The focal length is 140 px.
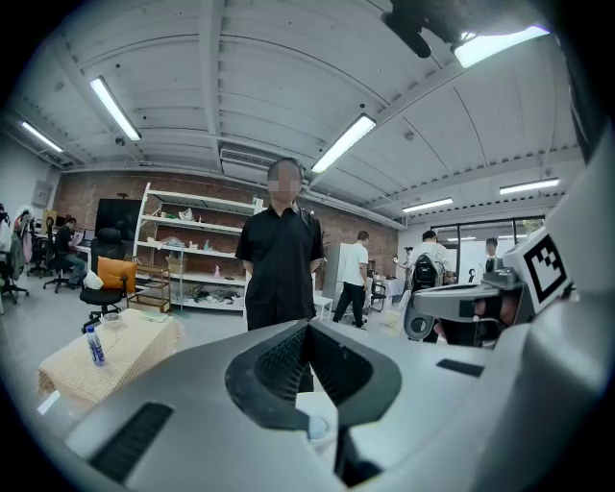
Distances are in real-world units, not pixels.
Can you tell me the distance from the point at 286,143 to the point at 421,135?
6.675 ft

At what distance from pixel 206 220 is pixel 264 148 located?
1742mm

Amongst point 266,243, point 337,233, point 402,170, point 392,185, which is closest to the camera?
point 266,243

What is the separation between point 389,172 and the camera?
2409mm

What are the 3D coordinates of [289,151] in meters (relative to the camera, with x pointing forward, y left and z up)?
(2.203, 0.269, 1.698)

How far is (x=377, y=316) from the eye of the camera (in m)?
2.815

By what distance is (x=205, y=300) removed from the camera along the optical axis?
206.7cm

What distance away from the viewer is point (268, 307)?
650mm

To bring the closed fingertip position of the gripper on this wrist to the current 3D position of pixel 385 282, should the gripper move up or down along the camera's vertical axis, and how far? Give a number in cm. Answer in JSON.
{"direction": "down", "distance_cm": 81.3}

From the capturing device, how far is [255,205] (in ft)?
7.630

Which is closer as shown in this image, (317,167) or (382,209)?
(317,167)

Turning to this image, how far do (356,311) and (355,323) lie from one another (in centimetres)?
33.5

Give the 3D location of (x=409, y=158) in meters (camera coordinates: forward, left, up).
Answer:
(1.909, -1.771, 1.568)

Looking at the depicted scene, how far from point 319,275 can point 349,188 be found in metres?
2.194

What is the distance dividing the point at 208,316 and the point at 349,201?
13.512 feet

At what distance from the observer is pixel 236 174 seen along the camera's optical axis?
8.091 feet

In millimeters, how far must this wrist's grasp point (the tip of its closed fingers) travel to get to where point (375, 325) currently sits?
2915

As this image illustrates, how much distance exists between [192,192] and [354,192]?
3.640 meters

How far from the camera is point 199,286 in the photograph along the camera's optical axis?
2.374 metres

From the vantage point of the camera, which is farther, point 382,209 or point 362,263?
point 382,209

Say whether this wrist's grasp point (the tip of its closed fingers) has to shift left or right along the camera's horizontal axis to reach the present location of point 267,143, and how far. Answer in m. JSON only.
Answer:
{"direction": "left", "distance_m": 0.632}

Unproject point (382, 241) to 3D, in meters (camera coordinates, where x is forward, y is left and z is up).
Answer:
(4.298, -2.463, 0.270)

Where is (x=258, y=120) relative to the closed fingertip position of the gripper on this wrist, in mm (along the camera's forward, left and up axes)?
(1467, 670, 1867)

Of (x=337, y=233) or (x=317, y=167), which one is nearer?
(x=317, y=167)

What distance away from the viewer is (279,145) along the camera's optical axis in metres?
2.093

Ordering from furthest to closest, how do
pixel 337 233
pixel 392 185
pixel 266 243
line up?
pixel 337 233
pixel 392 185
pixel 266 243

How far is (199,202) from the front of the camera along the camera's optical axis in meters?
2.181
